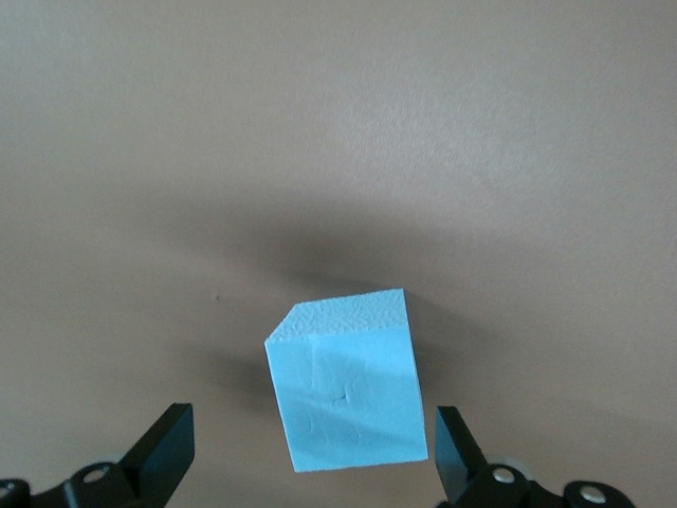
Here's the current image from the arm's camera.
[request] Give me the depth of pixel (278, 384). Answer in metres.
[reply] Its depth is about 0.158 m.
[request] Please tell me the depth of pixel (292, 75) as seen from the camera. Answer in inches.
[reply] Roughly 7.9 in from the viewpoint.
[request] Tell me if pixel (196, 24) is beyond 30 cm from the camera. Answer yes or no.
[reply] no
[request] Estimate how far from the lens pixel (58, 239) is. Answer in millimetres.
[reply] Looks like 232 mm.
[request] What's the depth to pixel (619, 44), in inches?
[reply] Approximately 7.3 in.
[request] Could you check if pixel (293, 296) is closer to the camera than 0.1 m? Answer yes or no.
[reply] no
